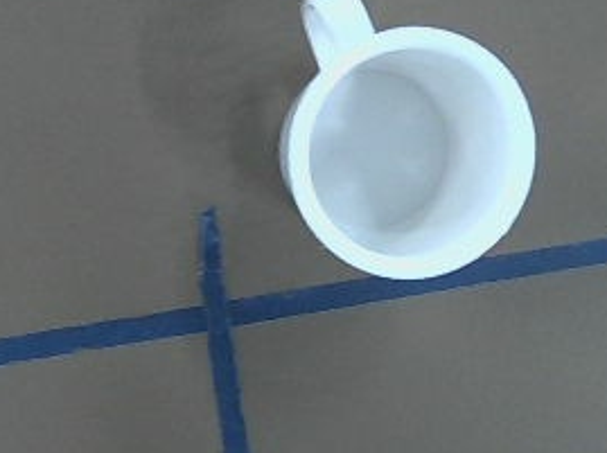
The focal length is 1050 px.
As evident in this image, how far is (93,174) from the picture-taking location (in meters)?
0.37

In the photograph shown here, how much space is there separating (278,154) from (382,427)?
11.1 centimetres

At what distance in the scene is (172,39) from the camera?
37.2 centimetres

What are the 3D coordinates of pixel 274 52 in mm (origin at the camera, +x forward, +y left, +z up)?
(378, 10, 62)

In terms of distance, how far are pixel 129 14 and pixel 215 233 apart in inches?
3.24

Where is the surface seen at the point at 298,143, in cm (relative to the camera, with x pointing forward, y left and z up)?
(32.0, 0.1, 2.5)

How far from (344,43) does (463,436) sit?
165 mm

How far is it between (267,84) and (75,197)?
0.08 metres

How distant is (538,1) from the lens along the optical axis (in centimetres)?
39.1

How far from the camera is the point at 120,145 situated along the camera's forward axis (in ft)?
1.22

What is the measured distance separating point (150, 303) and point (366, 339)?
0.268 ft

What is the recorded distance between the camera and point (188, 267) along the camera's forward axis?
38.0cm

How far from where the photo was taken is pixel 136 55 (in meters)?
0.37

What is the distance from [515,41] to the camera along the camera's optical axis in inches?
15.40

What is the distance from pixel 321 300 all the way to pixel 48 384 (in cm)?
10.3

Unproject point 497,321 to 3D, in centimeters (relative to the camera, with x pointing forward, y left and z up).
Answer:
(39.9, -7.4, -3.6)

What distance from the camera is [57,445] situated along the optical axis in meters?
0.38

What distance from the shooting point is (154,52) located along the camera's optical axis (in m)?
0.37
